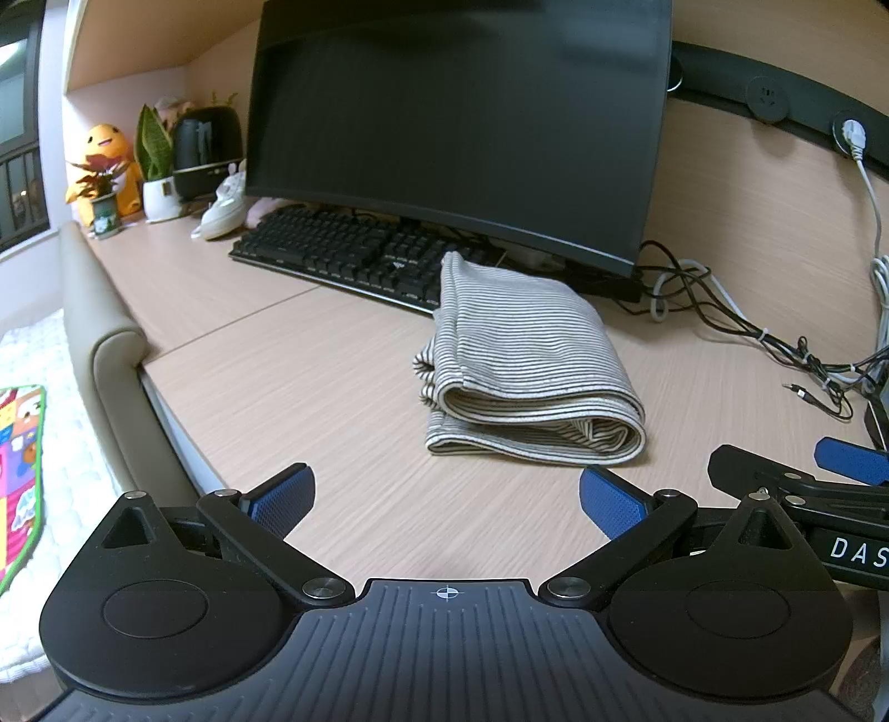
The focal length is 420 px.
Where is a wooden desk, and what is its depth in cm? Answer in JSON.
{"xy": [310, 376], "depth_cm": 35.3}
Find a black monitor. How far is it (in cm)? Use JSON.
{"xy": [455, 128], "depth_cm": 40.8}
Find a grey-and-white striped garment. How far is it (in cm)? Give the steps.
Position in the image: (523, 362)
Edges: (421, 350), (623, 368)
Apparent size = sqrt((623 - 421)^2 + (368 - 350)^2) = 203 px
Physical size: about 14.7 cm
Depth = focal length * physical size / apparent size = 420 * 14.7 / 203 = 30.4 cm
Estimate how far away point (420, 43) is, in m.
0.383
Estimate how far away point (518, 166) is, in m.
0.386
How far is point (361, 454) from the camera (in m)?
0.282
